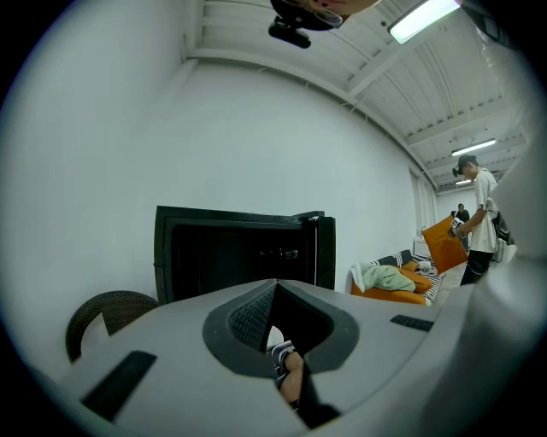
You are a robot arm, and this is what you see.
**Work out how far the spot at (231, 195) is from the camera's viewpoint. Give it in cm.**
77.9

**Which one's nearer, the spot at (238, 185) or the spot at (345, 113)?**
spot at (238, 185)

**Depth to the spot at (359, 280), please. Give it in cm.**
91.3

**Please compare the spot at (189, 218) and the spot at (186, 148) and say which is nearer to the camera.**
spot at (189, 218)

**Quick one: depth of the spot at (270, 200), in cm?**
86.2

**Distance between the spot at (186, 148) and the spot at (345, 113) please
Give it in cm.**
184.8

**Estimate the distance that separates the spot at (189, 218) and the spot at (238, 185). Give it in cm.**
62.0

